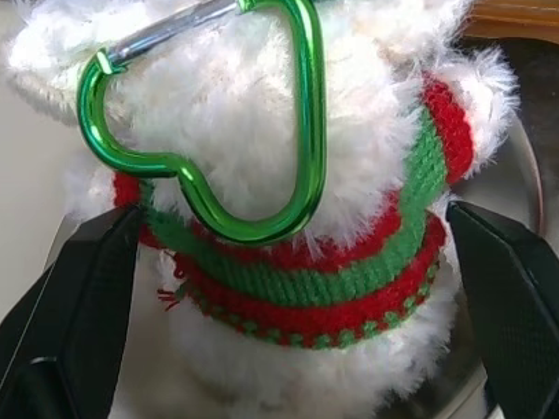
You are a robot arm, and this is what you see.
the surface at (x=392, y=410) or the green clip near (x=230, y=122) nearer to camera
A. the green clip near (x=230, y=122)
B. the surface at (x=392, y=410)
A
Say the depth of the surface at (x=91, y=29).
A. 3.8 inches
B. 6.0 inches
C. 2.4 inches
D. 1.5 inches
A
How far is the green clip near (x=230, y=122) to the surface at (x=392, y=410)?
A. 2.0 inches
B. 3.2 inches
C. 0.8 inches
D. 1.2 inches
B
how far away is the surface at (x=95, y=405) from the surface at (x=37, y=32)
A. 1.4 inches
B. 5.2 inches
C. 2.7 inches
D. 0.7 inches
C
